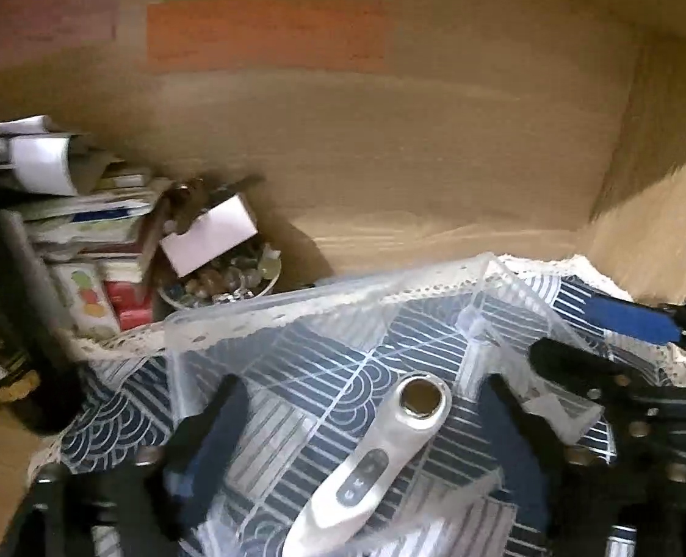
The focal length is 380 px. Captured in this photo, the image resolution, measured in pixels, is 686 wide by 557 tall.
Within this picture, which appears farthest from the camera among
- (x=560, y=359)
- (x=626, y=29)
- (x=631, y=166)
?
(x=631, y=166)

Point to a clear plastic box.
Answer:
[328, 310]

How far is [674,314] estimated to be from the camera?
13.6 centimetres

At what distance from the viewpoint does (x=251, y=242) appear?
317 mm

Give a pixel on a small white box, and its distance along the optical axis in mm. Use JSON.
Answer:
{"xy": [209, 233], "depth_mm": 268}

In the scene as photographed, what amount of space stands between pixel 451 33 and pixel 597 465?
1.095 ft

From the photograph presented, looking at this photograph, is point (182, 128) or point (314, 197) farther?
point (314, 197)

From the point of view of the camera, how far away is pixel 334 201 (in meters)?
0.357

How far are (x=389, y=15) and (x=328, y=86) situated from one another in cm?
8.2

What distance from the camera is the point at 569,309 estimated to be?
1.166 feet

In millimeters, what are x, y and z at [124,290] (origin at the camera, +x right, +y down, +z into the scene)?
(-159, 8, 240)

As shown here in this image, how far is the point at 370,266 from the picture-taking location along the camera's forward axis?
0.410m

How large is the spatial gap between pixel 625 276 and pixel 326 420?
0.399 meters

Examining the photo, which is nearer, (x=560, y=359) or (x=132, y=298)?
(x=560, y=359)

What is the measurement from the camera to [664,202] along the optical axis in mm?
302

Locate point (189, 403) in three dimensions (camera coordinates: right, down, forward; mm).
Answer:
(-79, 63, 173)

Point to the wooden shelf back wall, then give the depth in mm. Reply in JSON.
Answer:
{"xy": [426, 163], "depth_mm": 350}

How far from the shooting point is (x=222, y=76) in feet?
0.861

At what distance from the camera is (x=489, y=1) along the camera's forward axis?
25.1 centimetres
